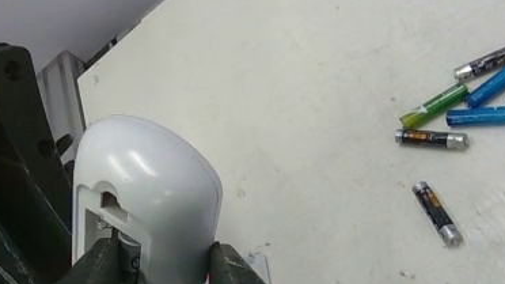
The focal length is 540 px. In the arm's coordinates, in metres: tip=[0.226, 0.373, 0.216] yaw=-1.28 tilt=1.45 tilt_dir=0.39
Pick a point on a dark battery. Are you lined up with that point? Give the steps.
Dark battery: pixel (129, 249)
Where the gripper would land if lowered straight down: (163, 257)
Offset right in the image ≈ 0.000 m
Offset up in the image ≈ -0.003 m
Image right, in the arm's axes = (cos(yaw), sin(yaw)) = (cos(-1.28), sin(-1.28)) = (0.287, -0.958)
Image up, in the arm's axes = (-sin(yaw), cos(yaw)) = (0.958, 0.287)
Move = offset right × image right + offset up × image up = 0.000 × (0.287, -0.958) + (-0.003) × (0.958, 0.287) = (-0.003, -0.001) m
Goal = tip + move = (0.226, 0.373) + (-0.003, -0.001) = (0.223, 0.372) m
Distance to move = √((-0.003)² + (-0.001)²) = 0.003 m
Lined up (within 0.02 m)? 0.003 < 0.02, so yes
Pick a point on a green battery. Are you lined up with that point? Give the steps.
Green battery: pixel (431, 109)
Where the gripper would land if lowered straight down: (163, 257)
Offset right in the image ≈ 0.056 m
Offset up in the image ≈ 0.161 m
Image right, in the arm's axes = (cos(yaw), sin(yaw)) = (cos(-1.28), sin(-1.28)) = (0.287, -0.958)
Image up, in the arm's axes = (-sin(yaw), cos(yaw)) = (0.958, 0.287)
Move = offset right × image right + offset up × image up = 0.056 × (0.287, -0.958) + 0.161 × (0.958, 0.287) = (0.170, -0.007) m
Goal = tip + move = (0.226, 0.373) + (0.170, -0.007) = (0.396, 0.366) m
Distance to move = √(0.170² + (-0.007)²) = 0.170 m
Lined up (within 0.02 m)? 0.170 ≥ 0.02, so no
